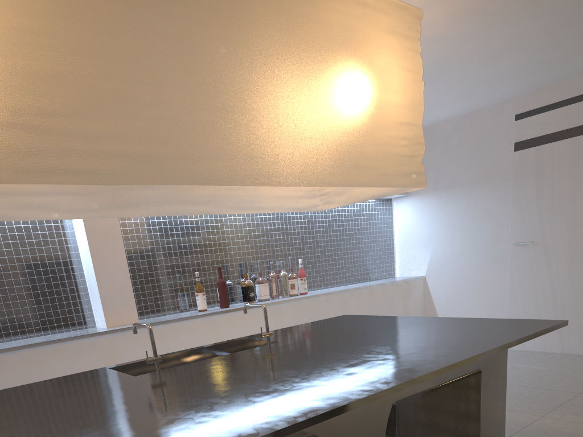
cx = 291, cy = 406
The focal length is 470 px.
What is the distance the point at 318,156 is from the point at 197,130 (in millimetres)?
304

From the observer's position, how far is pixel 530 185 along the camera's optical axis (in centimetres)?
229

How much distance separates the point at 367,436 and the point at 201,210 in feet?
2.73

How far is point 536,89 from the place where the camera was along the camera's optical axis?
2.16 meters

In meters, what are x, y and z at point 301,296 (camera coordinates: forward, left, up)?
(2.34, -0.05, 0.55)

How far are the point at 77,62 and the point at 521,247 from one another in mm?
2267

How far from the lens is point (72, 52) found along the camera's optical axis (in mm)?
722

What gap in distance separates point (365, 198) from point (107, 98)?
35.2 inches

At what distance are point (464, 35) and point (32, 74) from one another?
4.70 ft

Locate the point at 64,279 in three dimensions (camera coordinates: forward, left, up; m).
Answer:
(1.81, 0.88, 0.49)

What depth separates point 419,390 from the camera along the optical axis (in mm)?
1129

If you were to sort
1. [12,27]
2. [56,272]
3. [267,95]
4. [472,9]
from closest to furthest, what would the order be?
1. [12,27]
2. [267,95]
3. [472,9]
4. [56,272]

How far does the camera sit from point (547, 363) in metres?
2.23

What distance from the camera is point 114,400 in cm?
92

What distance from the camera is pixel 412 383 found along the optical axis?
2.76 ft

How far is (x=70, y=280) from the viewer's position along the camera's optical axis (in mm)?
1821

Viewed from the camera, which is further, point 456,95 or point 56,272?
point 456,95

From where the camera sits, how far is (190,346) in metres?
1.96

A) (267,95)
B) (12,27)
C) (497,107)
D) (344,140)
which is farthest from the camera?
(497,107)

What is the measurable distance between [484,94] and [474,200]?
0.50 m

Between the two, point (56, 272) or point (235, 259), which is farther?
point (235, 259)

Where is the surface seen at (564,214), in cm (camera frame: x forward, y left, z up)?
(221, -129, 91)

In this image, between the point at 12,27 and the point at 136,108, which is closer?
the point at 12,27
